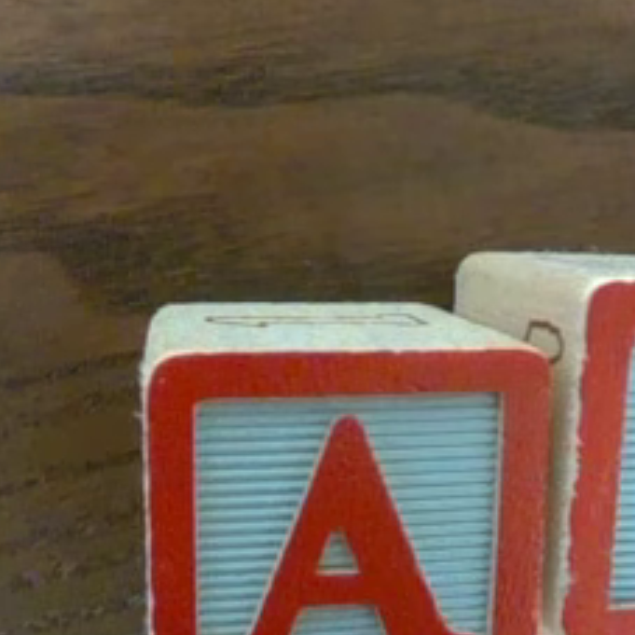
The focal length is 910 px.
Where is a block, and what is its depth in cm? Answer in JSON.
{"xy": [348, 418], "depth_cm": 6.4}
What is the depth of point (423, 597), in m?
0.07
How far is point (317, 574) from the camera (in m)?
0.07
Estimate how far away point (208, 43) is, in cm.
8.8
